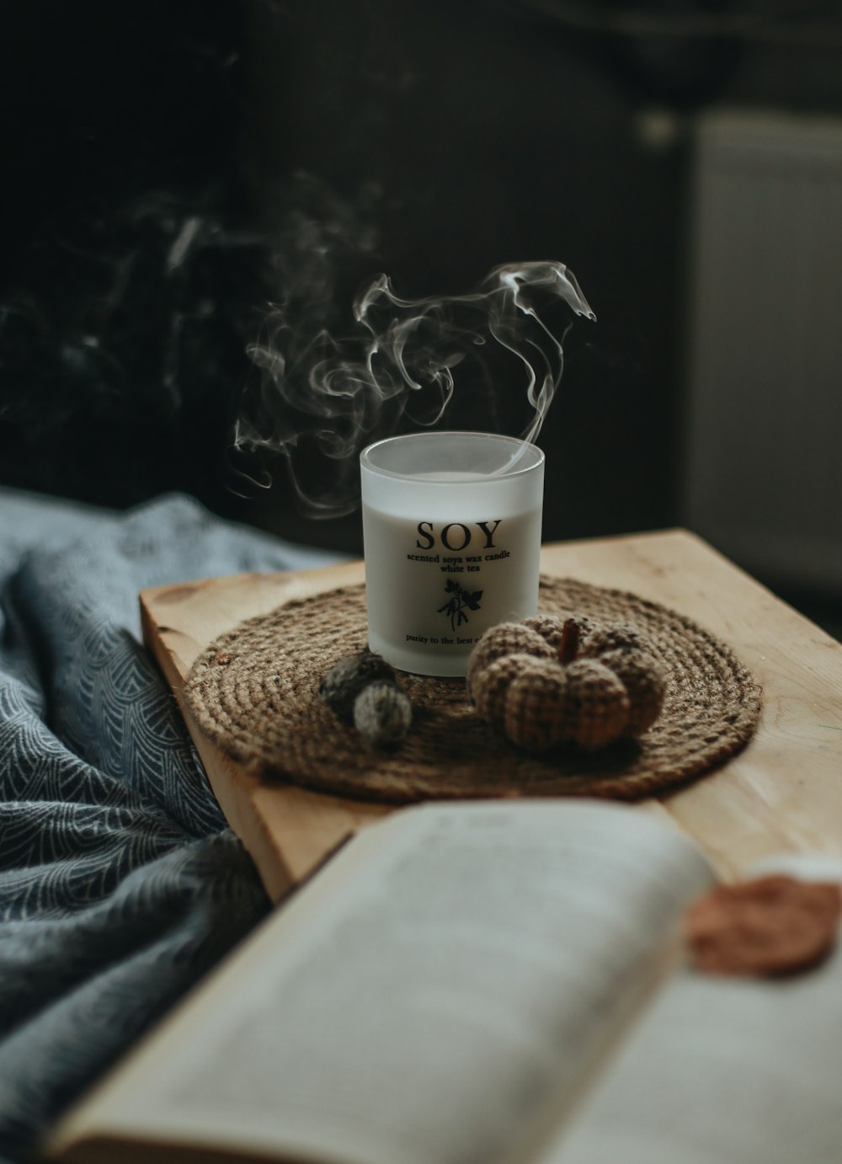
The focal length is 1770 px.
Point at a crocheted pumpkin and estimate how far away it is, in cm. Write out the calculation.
Position in the image: (565, 682)
Endpoints: (467, 675), (665, 687)
Size in the image = sqrt((665 - 467)**2 + (687 - 675)**2) = 198 px
Physical size ~ 8.2 cm
Depth = focal length * physical size / size in the image = 1770 * 8.2 / 198 = 73.3 cm
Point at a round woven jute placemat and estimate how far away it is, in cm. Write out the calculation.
Position in the image: (445, 722)
Endpoints: (189, 703), (757, 718)
Size in the image = sqrt((757 - 189)**2 + (718 - 703)**2) = 568 px
Physical size ~ 24.9 cm
Depth = focal length * physical size / size in the image = 1770 * 24.9 / 568 = 77.6 cm
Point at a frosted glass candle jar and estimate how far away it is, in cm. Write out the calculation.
Position in the image: (449, 544)
Endpoints: (421, 674), (470, 435)
Size in the image = sqrt((470 - 421)**2 + (674 - 435)**2) = 244 px
Physical size ~ 11.0 cm
Depth = focal length * physical size / size in the image = 1770 * 11.0 / 244 = 79.8 cm
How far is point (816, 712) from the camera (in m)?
0.788
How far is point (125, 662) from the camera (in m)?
0.887
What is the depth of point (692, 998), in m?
0.598
